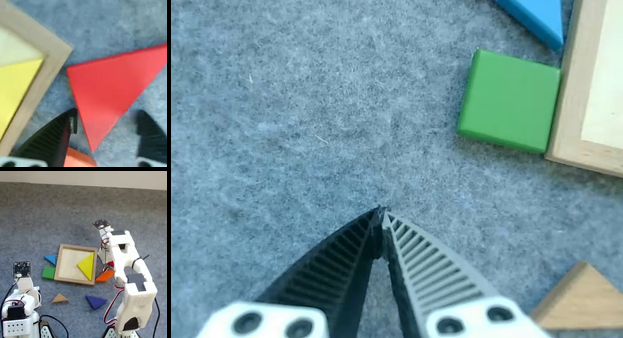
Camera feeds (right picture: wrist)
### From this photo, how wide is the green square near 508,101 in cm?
3.6

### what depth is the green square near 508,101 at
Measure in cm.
12.5

